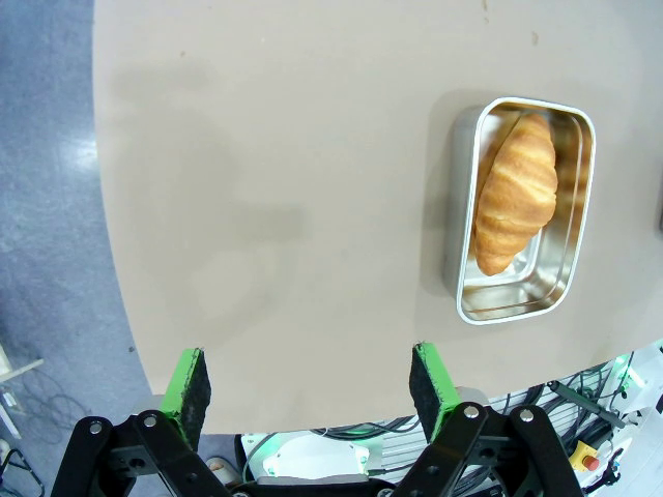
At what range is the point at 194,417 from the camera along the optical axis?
0.361 ft

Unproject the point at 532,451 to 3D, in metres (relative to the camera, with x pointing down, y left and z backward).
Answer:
(0.051, -0.052, -0.078)

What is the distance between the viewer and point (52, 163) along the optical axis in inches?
39.38

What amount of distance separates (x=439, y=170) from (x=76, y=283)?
1354mm

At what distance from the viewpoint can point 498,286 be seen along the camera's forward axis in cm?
35.9

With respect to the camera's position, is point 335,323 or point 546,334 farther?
point 546,334

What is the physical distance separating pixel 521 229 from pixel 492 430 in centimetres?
23.7

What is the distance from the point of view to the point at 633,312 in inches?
16.79

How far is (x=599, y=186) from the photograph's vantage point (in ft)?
1.100

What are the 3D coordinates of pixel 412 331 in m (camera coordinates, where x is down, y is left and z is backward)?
(0.078, -0.081, -0.363)

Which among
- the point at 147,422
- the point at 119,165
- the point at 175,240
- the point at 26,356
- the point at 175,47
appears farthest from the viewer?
the point at 26,356

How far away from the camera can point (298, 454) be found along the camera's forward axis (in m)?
0.572

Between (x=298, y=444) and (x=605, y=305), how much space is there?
51.4cm

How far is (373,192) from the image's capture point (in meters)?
0.302

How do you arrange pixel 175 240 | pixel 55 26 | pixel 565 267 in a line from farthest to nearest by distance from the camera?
pixel 55 26, pixel 565 267, pixel 175 240

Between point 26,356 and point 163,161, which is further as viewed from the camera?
point 26,356

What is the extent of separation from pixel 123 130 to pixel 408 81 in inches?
8.96

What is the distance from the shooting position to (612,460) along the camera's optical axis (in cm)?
80.6

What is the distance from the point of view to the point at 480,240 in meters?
0.313

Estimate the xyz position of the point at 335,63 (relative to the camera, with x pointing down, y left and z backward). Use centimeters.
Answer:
(-14.4, -0.3, -25.9)

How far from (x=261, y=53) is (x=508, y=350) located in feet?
1.303

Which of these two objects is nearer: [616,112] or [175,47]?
[175,47]

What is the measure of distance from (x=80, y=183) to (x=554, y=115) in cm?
129.3
